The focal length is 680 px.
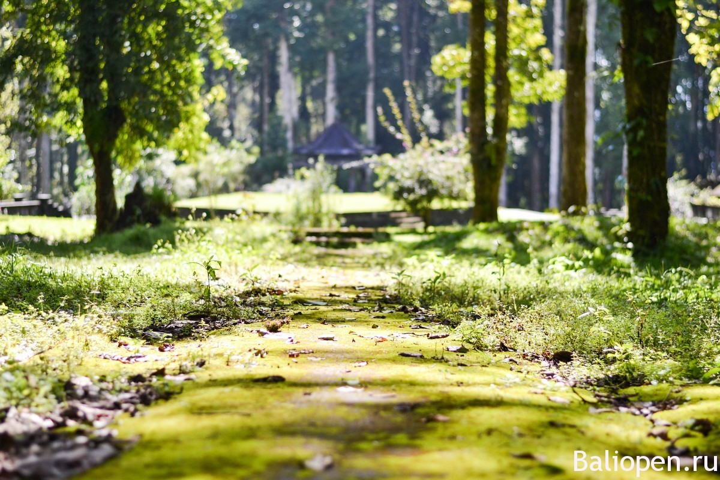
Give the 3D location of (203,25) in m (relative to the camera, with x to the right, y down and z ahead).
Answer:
(-3.44, -4.71, 14.96)

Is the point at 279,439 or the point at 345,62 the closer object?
the point at 279,439

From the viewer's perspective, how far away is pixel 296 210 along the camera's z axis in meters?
16.5

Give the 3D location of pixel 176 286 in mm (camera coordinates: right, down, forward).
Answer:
(-1646, 417, 6117)

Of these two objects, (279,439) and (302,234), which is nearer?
(279,439)

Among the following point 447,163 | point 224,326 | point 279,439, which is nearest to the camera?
point 279,439

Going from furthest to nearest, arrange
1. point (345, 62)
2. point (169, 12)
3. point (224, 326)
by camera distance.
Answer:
point (345, 62) > point (169, 12) > point (224, 326)

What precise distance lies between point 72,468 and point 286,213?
584 inches

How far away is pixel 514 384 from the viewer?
12.0 feet

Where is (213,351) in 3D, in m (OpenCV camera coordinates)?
(-0.88, 0.67, 4.08)

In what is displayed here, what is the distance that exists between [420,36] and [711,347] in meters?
50.9

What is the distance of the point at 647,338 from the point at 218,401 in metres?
2.94

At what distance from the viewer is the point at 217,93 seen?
1720cm

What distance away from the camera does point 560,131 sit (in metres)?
46.4

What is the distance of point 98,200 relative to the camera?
14.5 m

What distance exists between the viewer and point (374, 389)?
338 centimetres

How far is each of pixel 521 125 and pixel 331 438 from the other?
19059 mm

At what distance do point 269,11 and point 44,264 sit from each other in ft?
135

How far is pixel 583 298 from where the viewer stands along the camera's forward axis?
582cm

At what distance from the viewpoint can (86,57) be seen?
12.9 meters

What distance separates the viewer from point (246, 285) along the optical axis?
6.66 m

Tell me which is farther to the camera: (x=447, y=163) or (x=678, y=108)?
(x=678, y=108)

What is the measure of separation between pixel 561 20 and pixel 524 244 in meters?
28.9
